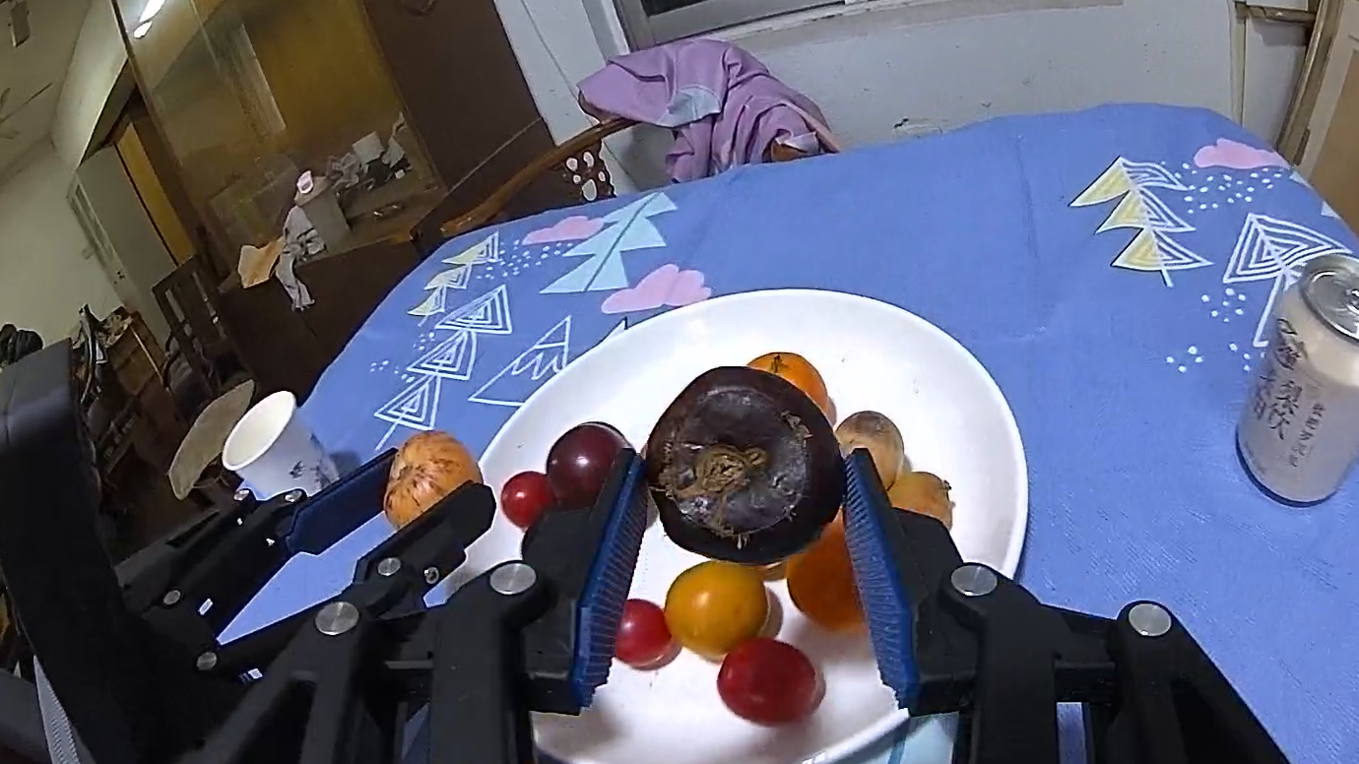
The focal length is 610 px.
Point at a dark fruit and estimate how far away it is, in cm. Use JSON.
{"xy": [744, 456], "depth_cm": 11.4}
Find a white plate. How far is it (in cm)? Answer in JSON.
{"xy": [663, 732], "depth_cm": 18.0}
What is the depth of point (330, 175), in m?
1.38
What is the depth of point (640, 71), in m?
1.06
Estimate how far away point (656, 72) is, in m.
1.05
